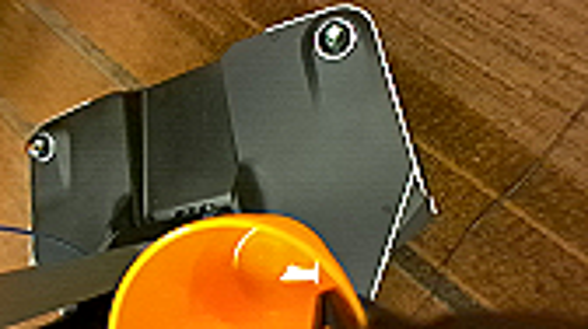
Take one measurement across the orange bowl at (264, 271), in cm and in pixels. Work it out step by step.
True span ~ 7.5 cm
Edge pixels: (127, 271), (341, 271)
Span in the image = 341 - 127 = 214 px
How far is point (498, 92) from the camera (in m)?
0.60
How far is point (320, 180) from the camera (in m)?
0.41
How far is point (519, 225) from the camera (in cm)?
58.3
